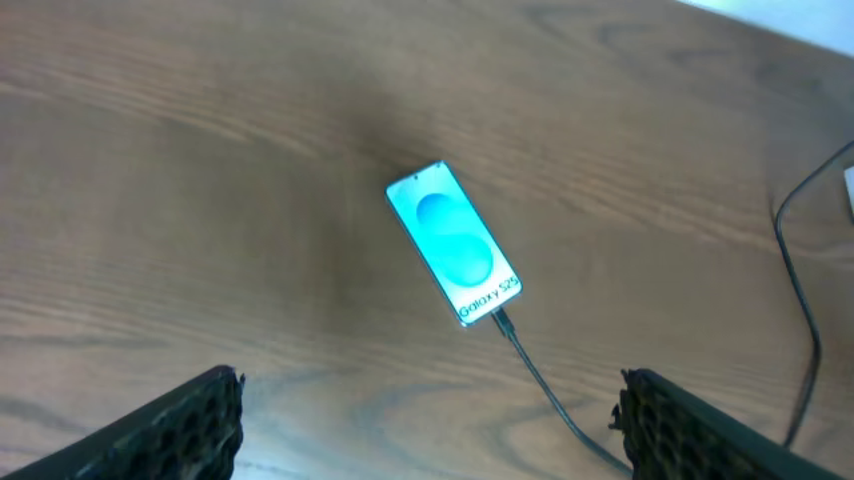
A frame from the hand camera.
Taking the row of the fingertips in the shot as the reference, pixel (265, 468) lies below it.
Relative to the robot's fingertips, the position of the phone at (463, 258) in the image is higher.
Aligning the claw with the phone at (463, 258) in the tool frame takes 0.030 m to the right and 0.115 m down.
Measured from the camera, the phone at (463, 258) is 0.393 m away.
